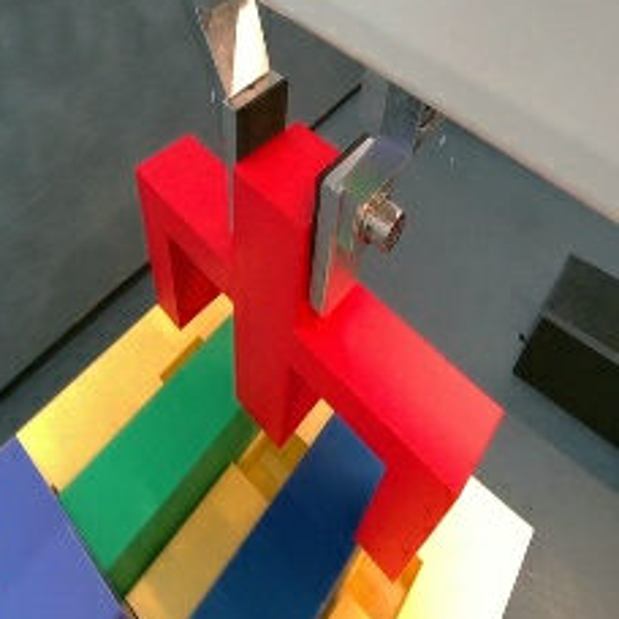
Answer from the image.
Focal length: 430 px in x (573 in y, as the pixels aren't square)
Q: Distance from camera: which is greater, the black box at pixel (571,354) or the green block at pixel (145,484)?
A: black box
